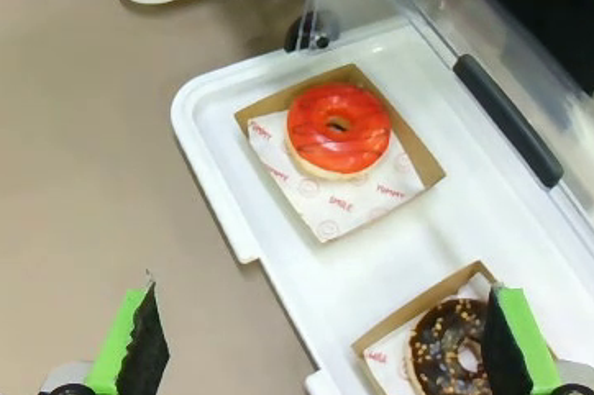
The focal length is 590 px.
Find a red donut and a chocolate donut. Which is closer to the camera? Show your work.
Red donut: pixel (337, 120), depth ≈ 50.8 cm
Chocolate donut: pixel (450, 328), depth ≈ 41.5 cm
Compare the depths: 41.5 < 50.8
Answer: chocolate donut
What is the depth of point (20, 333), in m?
0.409
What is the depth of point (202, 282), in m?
0.453
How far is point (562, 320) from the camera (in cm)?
45.7
